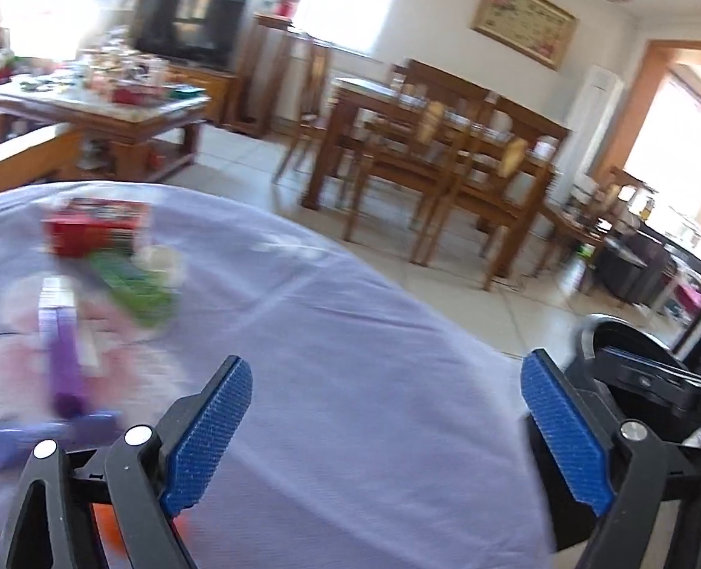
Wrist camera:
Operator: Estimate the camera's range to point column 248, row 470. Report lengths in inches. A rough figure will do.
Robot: Its depth is about 7 in.
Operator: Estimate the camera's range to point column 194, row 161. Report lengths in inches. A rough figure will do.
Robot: Its depth is about 87 in.
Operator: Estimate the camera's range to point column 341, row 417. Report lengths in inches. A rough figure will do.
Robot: Its depth is about 9 in.
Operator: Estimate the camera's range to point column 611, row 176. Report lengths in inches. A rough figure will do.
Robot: Its depth is about 91 in.
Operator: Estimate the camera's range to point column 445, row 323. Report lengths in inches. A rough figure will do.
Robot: Its depth is about 13 in.
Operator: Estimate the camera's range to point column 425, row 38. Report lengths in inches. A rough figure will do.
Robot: Its depth is about 113 in.
